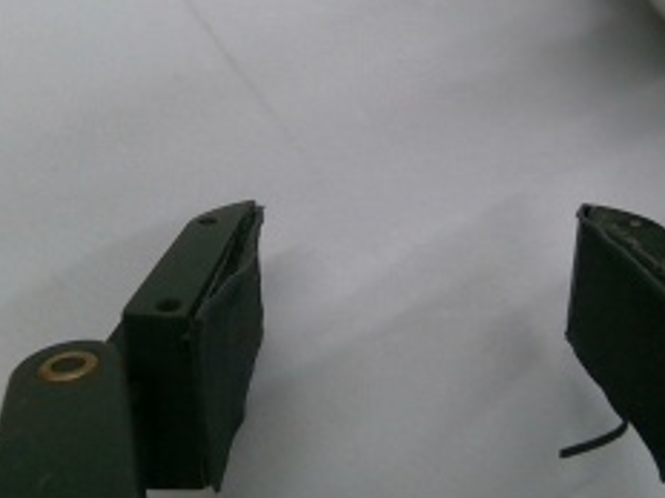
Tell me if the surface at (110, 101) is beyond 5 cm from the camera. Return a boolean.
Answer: true
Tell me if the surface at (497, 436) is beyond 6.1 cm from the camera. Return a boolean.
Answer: true
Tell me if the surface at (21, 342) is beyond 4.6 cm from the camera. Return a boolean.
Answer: true
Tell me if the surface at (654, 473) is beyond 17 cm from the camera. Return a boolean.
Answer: false
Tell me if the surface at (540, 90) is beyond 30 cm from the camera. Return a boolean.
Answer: false
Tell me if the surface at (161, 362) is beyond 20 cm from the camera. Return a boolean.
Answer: false
